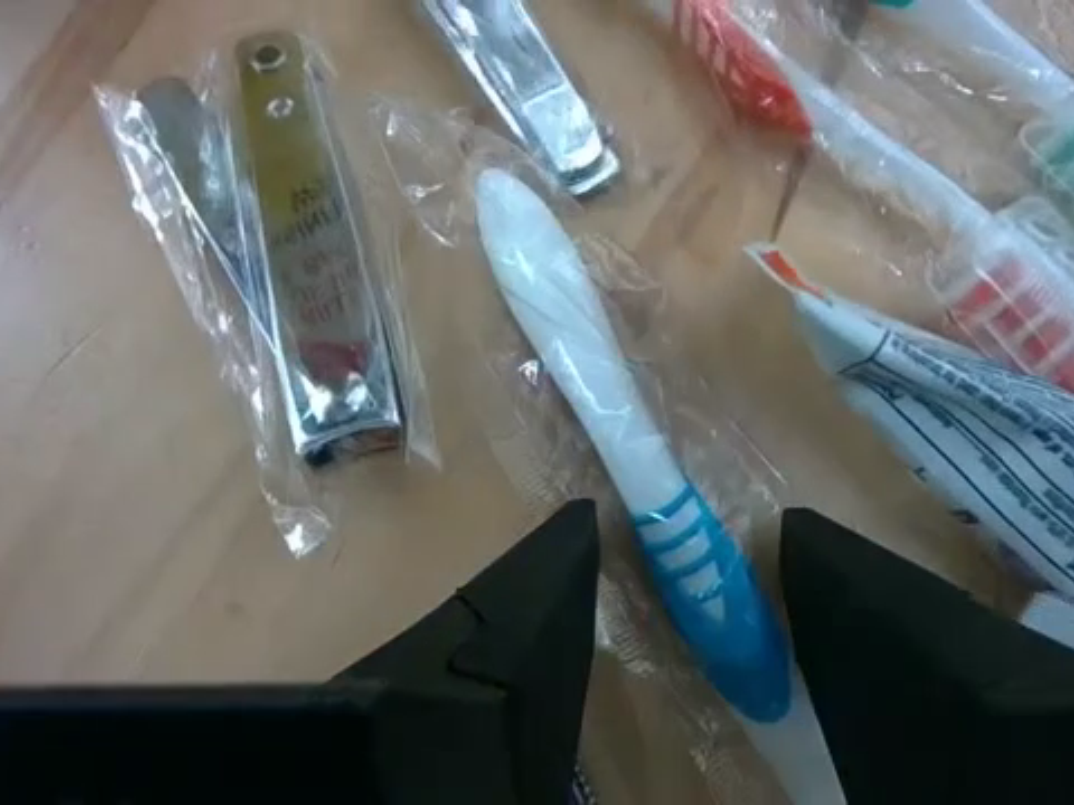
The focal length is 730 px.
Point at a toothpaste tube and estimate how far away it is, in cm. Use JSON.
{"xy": [1066, 493], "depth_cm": 9.6}
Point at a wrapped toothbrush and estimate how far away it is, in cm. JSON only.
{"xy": [618, 425], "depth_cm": 11.0}
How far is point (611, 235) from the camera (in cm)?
12.3
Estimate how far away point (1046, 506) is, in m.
0.097
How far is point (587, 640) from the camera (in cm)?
9.5
